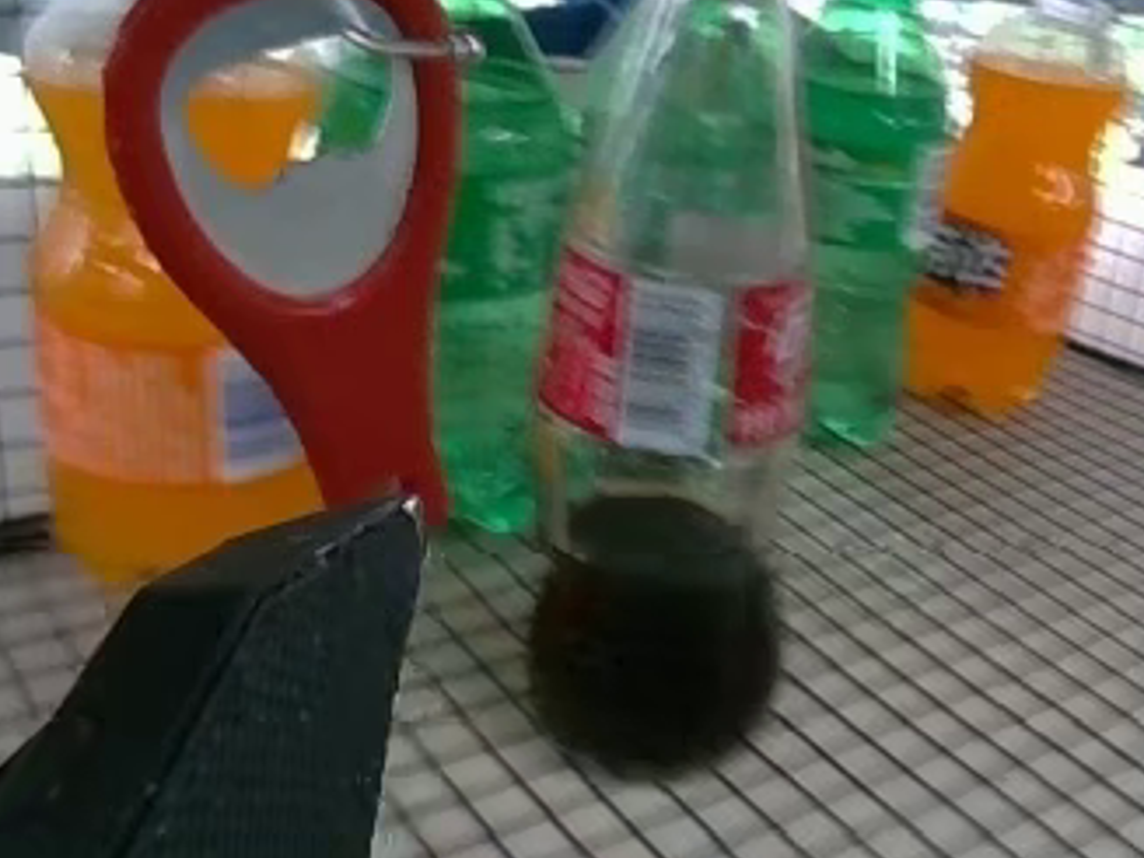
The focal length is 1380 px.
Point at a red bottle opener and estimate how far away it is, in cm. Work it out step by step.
Pixel: (344, 320)
Edge pixels: (136, 215), (447, 226)
Apparent size = √((447 − 136)² + (226 − 215)²) = 311 px
Real size ≈ 4.2 cm
Distance = focal length × real size ÷ apparent size = 1380 × 4.2 ÷ 311 = 18.6 cm
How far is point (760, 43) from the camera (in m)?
0.25
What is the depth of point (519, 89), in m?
0.31
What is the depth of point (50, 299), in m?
0.28
